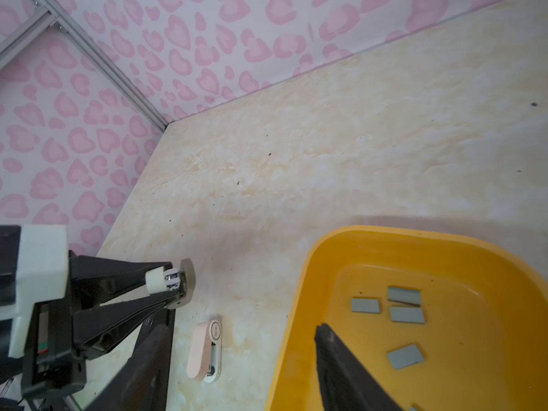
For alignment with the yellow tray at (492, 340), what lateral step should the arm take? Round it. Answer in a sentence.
In the left-right direction, the yellow tray is displaced from the claw by 8 inches right.
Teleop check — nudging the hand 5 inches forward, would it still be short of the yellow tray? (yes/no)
No
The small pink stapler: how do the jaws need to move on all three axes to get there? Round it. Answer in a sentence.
From the current fingertip position, the small pink stapler is reached by moving 2 inches left, 8 inches down and 4 inches forward.
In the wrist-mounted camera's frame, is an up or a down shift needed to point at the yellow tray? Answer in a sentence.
In image space, the end effector points at the yellow tray after moving down.
